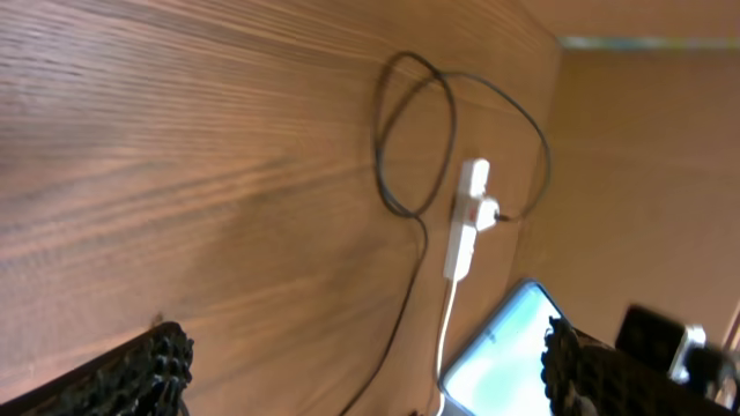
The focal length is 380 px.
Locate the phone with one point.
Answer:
[508, 346]

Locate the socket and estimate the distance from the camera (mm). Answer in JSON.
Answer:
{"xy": [465, 220], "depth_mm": 597}

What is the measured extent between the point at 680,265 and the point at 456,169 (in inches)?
22.42

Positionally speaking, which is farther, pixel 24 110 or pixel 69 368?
pixel 69 368

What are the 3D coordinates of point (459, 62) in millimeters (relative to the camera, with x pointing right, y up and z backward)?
(122, 200, -515)

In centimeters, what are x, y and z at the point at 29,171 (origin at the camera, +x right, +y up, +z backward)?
(-18.3, 2.0, -19.9)

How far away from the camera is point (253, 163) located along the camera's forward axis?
30.5 centimetres

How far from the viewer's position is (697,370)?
0.250 m

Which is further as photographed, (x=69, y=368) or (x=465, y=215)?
(x=465, y=215)

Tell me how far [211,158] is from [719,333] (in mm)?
982

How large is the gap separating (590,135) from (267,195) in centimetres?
80.5

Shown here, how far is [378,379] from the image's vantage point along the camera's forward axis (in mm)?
569

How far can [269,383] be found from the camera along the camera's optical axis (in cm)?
38.6

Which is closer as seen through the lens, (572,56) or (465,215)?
(465,215)

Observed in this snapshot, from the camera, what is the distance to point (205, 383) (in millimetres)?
323

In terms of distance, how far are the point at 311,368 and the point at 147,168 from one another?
0.965 feet

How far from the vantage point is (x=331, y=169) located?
0.375 meters

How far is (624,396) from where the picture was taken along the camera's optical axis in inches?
2.67

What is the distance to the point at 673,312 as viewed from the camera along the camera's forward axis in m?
0.787
